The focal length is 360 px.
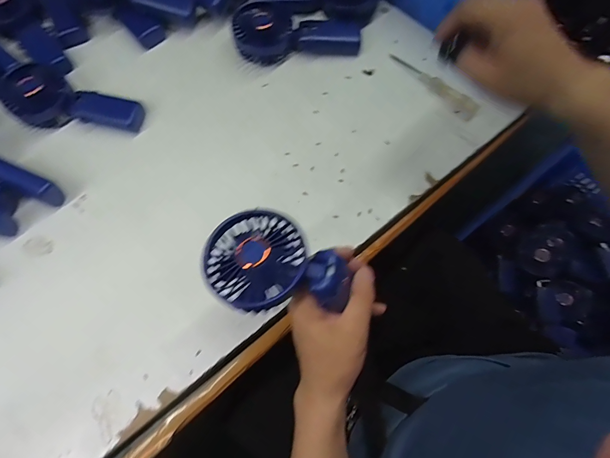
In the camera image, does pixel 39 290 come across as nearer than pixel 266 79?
Yes

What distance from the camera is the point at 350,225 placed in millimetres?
448

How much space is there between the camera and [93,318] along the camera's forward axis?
16.60 inches

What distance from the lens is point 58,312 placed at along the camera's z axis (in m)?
0.43

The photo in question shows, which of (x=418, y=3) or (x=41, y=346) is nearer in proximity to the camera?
(x=41, y=346)

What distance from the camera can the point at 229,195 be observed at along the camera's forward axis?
45.8cm

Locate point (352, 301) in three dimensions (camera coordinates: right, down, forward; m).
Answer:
(0.041, 0.063, 0.313)

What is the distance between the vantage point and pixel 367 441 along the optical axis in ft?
1.50

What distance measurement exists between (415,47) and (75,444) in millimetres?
648

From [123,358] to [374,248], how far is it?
12.67 inches

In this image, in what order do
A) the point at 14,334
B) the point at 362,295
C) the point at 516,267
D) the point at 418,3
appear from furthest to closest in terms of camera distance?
the point at 516,267
the point at 418,3
the point at 14,334
the point at 362,295

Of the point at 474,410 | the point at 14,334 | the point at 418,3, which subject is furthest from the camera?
the point at 418,3

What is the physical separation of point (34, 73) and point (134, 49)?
0.14 m

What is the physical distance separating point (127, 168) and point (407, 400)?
0.49 metres

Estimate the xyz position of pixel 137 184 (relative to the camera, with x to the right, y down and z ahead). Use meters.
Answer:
(-0.228, -0.061, 0.490)

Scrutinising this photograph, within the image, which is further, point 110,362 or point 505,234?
point 505,234

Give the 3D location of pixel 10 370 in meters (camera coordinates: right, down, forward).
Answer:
(-0.338, 0.162, 0.412)

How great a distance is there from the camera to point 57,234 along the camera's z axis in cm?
45.3

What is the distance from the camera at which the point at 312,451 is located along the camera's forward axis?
31.0cm

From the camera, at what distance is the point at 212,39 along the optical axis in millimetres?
549

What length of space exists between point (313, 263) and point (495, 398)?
0.837 ft

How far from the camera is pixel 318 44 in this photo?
1.668 feet

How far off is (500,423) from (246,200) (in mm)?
361
